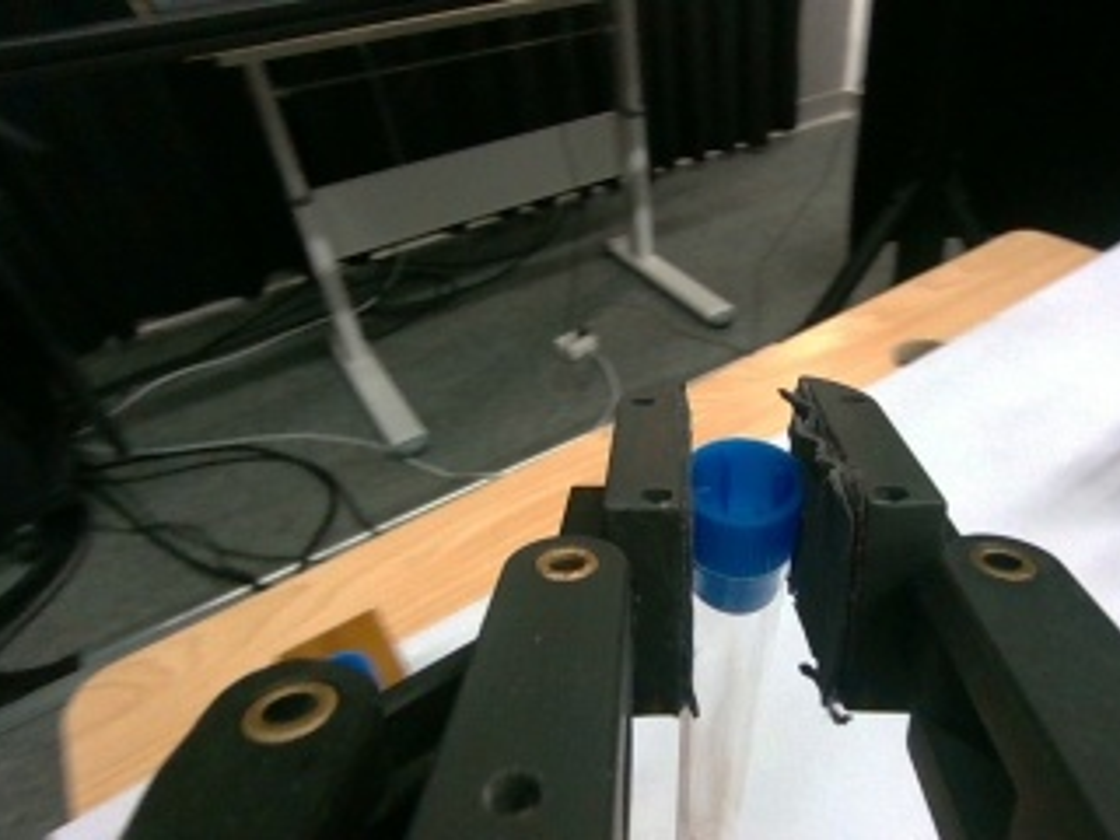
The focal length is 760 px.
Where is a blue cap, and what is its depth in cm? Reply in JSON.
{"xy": [747, 477], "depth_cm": 9.8}
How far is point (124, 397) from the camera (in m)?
1.59
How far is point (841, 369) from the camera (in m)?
0.55
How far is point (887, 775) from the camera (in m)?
0.30
